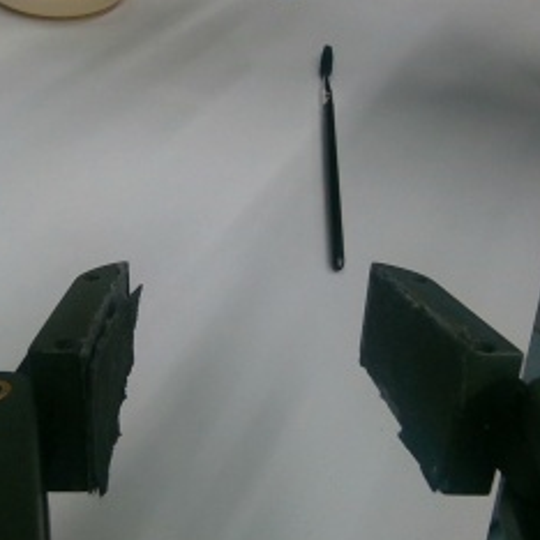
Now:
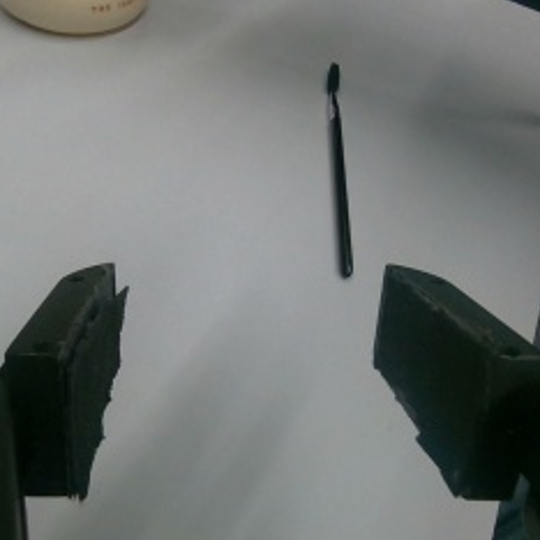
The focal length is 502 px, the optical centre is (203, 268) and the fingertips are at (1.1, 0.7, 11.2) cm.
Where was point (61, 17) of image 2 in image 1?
[43, 0]
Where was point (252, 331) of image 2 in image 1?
[241, 328]
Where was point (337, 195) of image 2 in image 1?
[329, 187]
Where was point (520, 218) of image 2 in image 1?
[519, 203]
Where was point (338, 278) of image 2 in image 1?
[329, 271]
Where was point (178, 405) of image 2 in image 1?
[174, 403]
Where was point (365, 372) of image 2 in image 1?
[353, 370]
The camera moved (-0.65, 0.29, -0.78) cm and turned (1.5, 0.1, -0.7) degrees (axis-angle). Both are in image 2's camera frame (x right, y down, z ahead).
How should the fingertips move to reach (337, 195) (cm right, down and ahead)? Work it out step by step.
Same point in image 1: (329, 187)
Lens distortion: small
With the camera's turn undone = (329, 187) rotated by (-1.5, -0.1, 0.7) degrees = (328, 202)
Shift in x = 328 - 337 = -9 px, too small to triangulate
Estimated depth ≈ 25.8 cm
Right of the camera = (x - centre x) × depth / focal length = (337 - 203) × 25.8 / 502 = 6.9 cm
Down from the camera = (y - centre y) × depth / focal length = (195 - 268) × 25.8 / 502 = -3.8 cm
Offset = (right, down, depth) - fingertips = (6.9, -3.8, 25.8) - (1.1, 0.7, 11.2) = (5.8, -4.5, 14.6) cm
Between the fingers? no
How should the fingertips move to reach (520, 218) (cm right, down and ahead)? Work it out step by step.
Same point in image 1: (519, 203)
Lens distortion: small
With the camera's turn undone = (519, 203) rotated by (-1.5, -0.1, 0.7) degrees = (518, 220)
Shift in x = 518 - 520 = -2 px, too small to triangulate
Estimated depth ≈ 27.2 cm
Right of the camera ≈ 17.4 cm
Down from the camera ≈ -2.8 cm
Offset = (right, down, depth) - fingertips = (17.4, -2.8, 27.2) - (1.1, 0.7, 11.2) = (16.3, -3.5, 16.0) cm
Between the fingers? no
